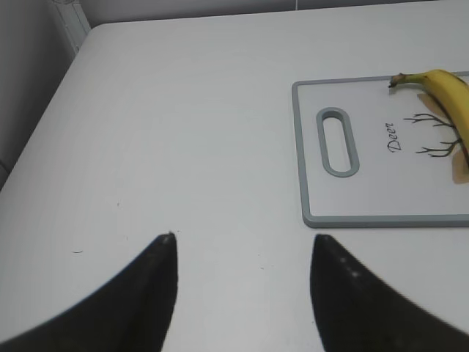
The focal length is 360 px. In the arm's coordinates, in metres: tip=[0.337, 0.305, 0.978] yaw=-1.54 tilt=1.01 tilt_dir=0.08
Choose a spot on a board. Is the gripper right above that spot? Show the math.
Board: at (311, 191)
Where the gripper would land: below the picture
Offset right in the picture ≈ 0.062 m
Offset up in the picture ≈ 0.172 m
Picture right, in the arm's axes = (cos(yaw), sin(yaw)) = (cos(-1.54), sin(-1.54)) = (0.031, -1.000)
Picture up, in the arm's axes = (-sin(yaw), cos(yaw)) = (1.000, 0.031)
Move = offset right * picture right + offset up * picture up = 0.062 * (0.031, -1.000) + 0.172 * (1.000, 0.031) = (0.174, -0.057) m
New position = tip + move = (0.337, 0.305) + (0.174, -0.057) = (0.511, 0.248) m
Distance to move = sqrt(0.174^2 + (-0.057)^2) = 0.183 m
Lined up (within 0.02 m)? 0.183 >= 0.02, so no
